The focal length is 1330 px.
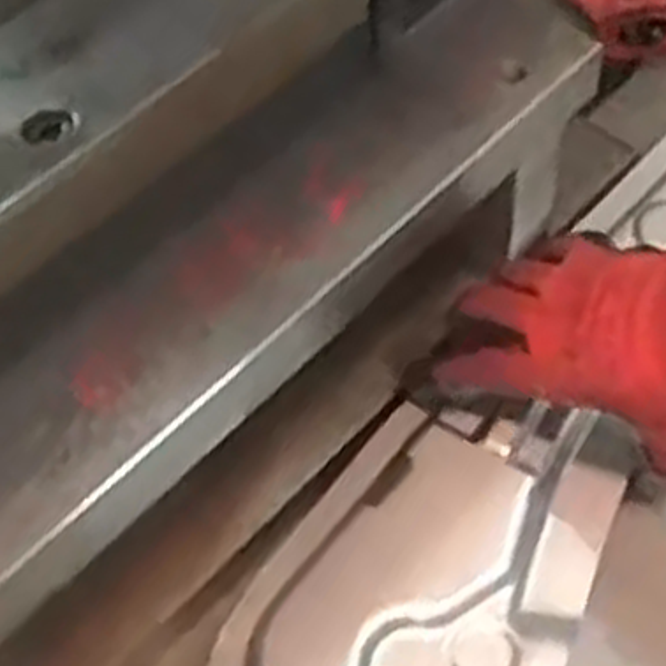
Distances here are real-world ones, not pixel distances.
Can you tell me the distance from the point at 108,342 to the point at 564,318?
20.2cm

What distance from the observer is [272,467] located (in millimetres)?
632

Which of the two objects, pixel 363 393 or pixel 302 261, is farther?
pixel 363 393

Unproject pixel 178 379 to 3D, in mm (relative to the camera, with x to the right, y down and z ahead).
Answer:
(-61, 18, 524)

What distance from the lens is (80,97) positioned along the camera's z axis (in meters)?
0.506

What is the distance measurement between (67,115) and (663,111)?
47.5 cm

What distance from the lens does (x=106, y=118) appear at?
500 millimetres

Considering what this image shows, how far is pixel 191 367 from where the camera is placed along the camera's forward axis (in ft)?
1.726

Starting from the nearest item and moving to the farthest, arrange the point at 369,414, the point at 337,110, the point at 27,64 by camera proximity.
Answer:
1. the point at 27,64
2. the point at 337,110
3. the point at 369,414

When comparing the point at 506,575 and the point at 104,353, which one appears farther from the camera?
the point at 506,575

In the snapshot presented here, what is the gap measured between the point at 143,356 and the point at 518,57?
234 millimetres

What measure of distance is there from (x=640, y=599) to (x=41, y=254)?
0.321m

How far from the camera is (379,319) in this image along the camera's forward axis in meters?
0.667

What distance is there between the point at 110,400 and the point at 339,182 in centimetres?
14.3

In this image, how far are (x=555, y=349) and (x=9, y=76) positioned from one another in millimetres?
261

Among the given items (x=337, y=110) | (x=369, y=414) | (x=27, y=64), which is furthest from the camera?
(x=369, y=414)

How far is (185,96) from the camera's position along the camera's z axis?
0.514 m

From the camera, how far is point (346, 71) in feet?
1.933

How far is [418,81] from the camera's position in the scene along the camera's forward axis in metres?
0.605

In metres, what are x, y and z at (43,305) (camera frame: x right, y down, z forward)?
(-0.118, -0.011, 0.543)

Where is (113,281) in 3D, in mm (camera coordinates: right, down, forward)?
(-90, -22, 548)

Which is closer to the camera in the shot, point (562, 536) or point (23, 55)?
point (23, 55)

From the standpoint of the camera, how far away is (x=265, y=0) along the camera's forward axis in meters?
0.551
